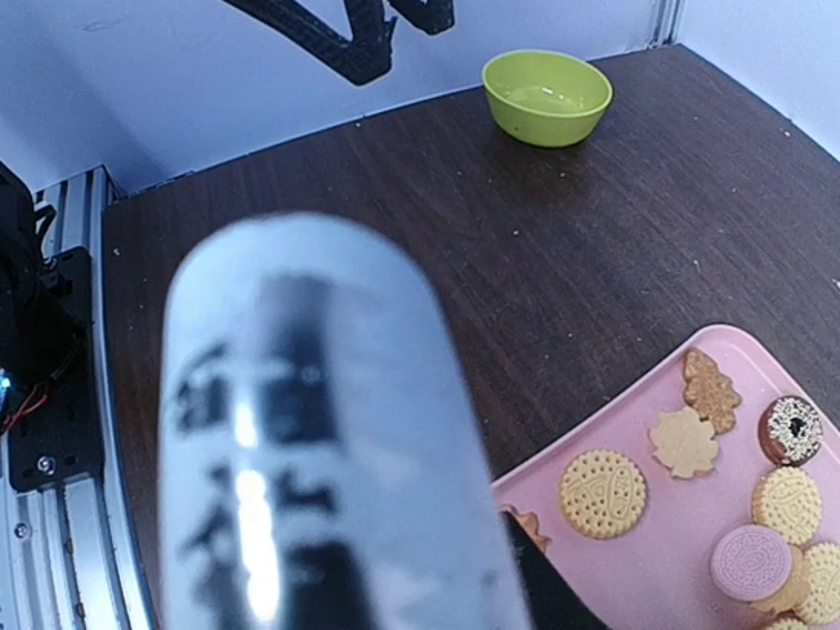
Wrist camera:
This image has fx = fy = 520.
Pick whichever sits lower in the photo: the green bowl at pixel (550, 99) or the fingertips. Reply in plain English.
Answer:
The fingertips are lower in the photo.
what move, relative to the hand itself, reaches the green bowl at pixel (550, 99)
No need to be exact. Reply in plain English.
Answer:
The three-part move needed to put the fingertips on the green bowl is 15 centimeters right, 4 centimeters up and 41 centimeters forward.
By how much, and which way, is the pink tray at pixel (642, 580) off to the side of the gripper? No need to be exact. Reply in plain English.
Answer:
Seen from the wrist camera, the pink tray is offset from the fingertips by 13 centimeters right.
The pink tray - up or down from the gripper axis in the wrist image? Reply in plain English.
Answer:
Going by the hand-eye camera, the hand must shift toward the pink tray down.
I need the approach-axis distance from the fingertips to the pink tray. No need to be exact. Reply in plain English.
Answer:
The approach depth from the fingertips to the pink tray is about 6 centimeters.
